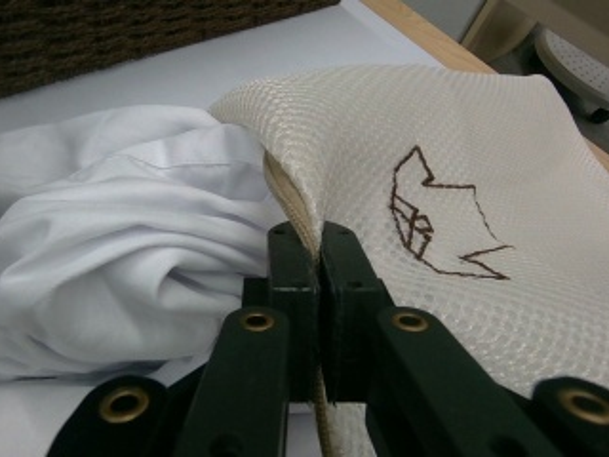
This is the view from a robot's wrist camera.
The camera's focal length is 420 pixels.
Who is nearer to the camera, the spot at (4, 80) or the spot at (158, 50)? the spot at (4, 80)
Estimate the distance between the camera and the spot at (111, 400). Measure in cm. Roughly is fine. 6 centimeters
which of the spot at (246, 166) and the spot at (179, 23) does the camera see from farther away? the spot at (179, 23)
